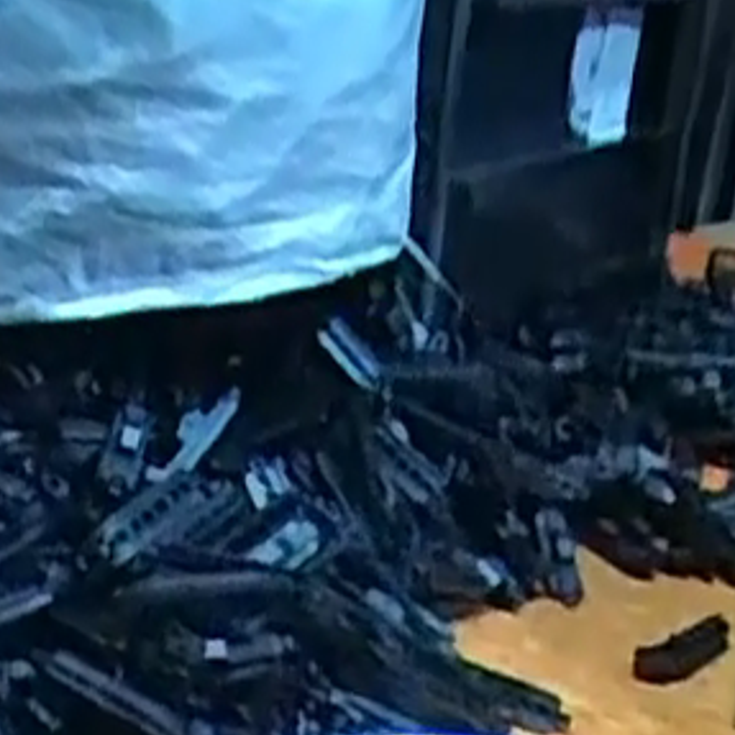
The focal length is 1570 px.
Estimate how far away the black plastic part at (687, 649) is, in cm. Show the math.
Endpoints: (633, 675), (730, 630)
True size ≈ 5.3 cm
Size in the image = √((730 − 633)² + (675 − 630)²) = 107 px
Depth = focal length × true size / size in the image = 1570 × 5.3 / 107 = 77.8 cm
